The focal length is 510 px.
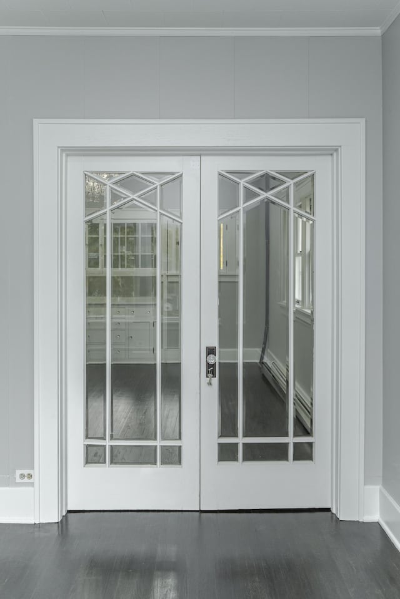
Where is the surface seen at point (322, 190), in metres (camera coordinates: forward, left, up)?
(2.94, -0.71, 0.63)

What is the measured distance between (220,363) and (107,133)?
4.76 feet

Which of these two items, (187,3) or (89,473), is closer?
(187,3)

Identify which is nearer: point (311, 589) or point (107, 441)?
point (311, 589)

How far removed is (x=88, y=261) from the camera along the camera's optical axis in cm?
296

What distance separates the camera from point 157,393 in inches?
117

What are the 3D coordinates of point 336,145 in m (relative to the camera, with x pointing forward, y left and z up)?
(2.82, -0.76, 0.86)

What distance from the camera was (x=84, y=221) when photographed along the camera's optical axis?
295cm

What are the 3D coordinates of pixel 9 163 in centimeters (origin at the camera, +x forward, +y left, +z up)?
(282, 106, 76)

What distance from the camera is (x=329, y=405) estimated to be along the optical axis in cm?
297

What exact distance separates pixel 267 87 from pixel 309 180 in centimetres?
57

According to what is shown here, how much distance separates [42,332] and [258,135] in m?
1.63

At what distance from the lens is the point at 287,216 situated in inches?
116

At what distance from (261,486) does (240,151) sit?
6.36 ft

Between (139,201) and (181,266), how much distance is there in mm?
450

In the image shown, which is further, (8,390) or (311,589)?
(8,390)

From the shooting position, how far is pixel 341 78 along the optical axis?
9.26ft

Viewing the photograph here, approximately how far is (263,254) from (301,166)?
55 cm

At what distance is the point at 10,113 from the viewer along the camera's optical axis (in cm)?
281

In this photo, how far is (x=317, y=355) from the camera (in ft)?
9.73

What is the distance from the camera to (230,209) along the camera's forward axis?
2947 millimetres
